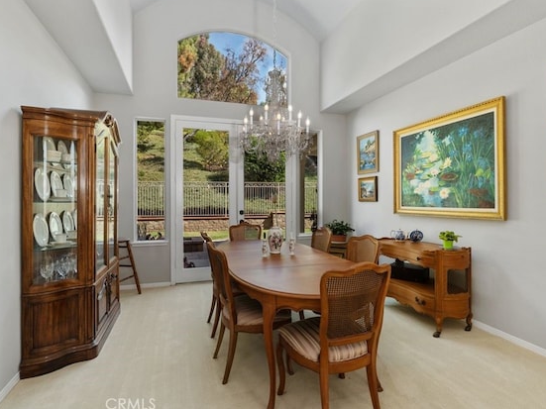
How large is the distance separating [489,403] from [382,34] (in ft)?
12.6

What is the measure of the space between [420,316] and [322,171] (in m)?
2.82

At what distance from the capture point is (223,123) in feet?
15.5

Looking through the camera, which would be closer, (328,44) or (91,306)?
(91,306)

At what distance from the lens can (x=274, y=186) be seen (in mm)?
5079

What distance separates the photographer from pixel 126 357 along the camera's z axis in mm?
2408

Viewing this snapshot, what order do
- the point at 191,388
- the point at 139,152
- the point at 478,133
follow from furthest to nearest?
the point at 139,152
the point at 478,133
the point at 191,388

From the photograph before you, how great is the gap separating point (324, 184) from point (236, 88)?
2.26 m

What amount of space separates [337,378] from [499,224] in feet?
7.05

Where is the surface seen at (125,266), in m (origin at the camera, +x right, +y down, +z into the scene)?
(-2.11, 0.89, 4.17)

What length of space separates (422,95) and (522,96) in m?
1.18

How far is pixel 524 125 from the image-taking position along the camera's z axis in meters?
2.61

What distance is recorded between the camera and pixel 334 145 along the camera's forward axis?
5281mm

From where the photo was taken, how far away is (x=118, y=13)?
123 inches

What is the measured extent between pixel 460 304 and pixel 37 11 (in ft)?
14.8

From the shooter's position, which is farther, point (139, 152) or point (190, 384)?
point (139, 152)

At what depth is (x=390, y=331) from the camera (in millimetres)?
2906

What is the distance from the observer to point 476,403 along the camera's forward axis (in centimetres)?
186

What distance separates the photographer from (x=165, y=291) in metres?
4.18

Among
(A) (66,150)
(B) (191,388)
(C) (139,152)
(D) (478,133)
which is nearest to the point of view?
(B) (191,388)

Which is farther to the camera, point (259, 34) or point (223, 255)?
point (259, 34)

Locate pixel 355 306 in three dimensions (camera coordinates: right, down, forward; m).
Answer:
(0.46, 0.57, 1.62)

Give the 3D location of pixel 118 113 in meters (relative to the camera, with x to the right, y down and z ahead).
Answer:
(-2.26, -1.33, 4.23)
